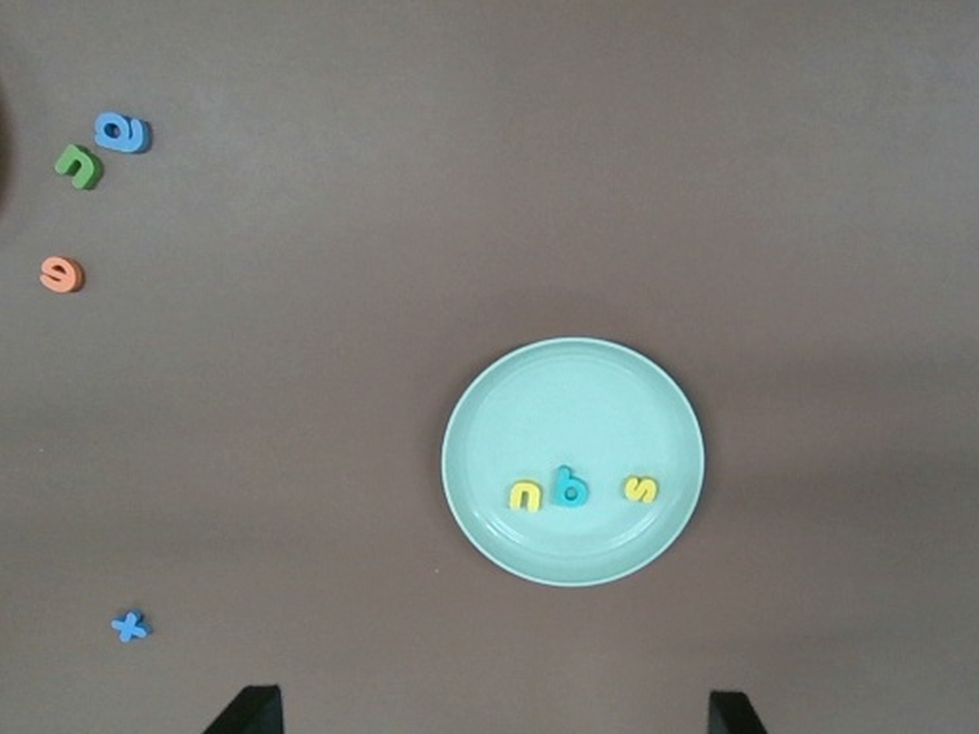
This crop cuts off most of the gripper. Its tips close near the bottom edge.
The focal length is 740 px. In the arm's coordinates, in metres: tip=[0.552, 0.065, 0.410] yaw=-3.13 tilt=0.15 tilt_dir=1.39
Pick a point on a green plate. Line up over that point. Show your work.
Green plate: pixel (566, 389)
Going straight down, the gripper lands at: (546, 379)
Error right in the picture ≈ 0.015 m
Error up in the picture ≈ -0.008 m
Picture right, in the arm's axes = (cos(yaw), sin(yaw)) = (cos(-3.13), sin(-3.13)) = (-1.000, -0.012)
Picture up, in the arm's axes = (-sin(yaw), cos(yaw)) = (0.012, -1.000)
Move = error right * picture right + error up * picture up = 0.015 * (-1.000, -0.012) + (-0.008) * (0.012, -1.000) = (-0.015, 0.008) m
New position = tip + move = (0.552, 0.065) + (-0.015, 0.008) = (0.537, 0.073) m
Length of the move = sqrt((-0.015)^2 + 0.008^2) = 0.017 m
Lined up to begin with (within 0.02 m)? 0.017 < 0.02, so yes
